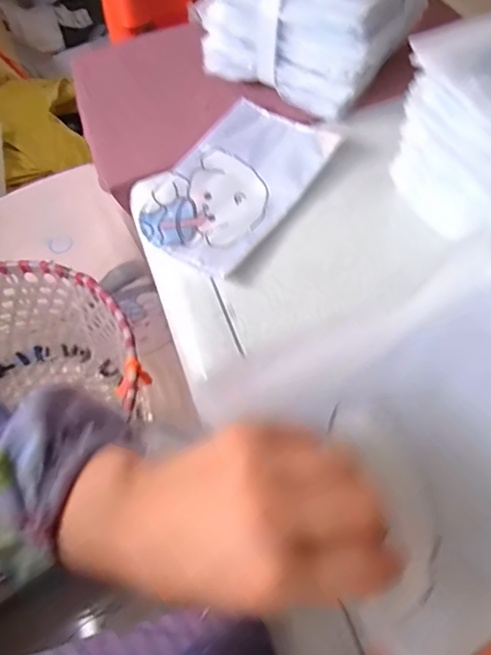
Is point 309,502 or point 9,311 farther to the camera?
point 9,311

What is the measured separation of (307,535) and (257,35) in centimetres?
50.2

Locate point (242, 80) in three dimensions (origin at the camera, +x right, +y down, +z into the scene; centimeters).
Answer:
(-0.4, -29.3, 58.0)

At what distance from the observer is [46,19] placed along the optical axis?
1858 mm

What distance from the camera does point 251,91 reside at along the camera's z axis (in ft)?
1.938

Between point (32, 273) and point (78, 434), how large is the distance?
590mm

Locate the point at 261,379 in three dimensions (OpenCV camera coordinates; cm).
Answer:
(1.0, 3.0, 31.1)

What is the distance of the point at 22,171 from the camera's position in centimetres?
138.9

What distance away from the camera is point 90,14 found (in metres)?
1.960

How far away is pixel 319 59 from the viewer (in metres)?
0.501

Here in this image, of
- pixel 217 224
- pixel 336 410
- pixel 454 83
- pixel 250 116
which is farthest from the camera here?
pixel 250 116

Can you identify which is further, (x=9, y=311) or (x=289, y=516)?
(x=9, y=311)

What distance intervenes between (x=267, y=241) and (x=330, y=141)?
135 mm

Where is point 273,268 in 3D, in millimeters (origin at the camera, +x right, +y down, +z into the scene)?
(27, -56, 476)

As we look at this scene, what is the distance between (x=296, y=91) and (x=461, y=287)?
343mm

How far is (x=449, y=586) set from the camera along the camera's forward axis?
10.09 inches

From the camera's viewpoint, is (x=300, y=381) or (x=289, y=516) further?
(x=300, y=381)

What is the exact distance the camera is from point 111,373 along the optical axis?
95.6 cm

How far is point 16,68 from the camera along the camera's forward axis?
148.4 centimetres

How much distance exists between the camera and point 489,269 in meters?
0.322

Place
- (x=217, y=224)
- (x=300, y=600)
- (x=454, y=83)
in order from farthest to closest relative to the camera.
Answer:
(x=217, y=224)
(x=454, y=83)
(x=300, y=600)

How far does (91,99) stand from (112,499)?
0.550 meters

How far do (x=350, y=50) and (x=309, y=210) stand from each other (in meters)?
0.169
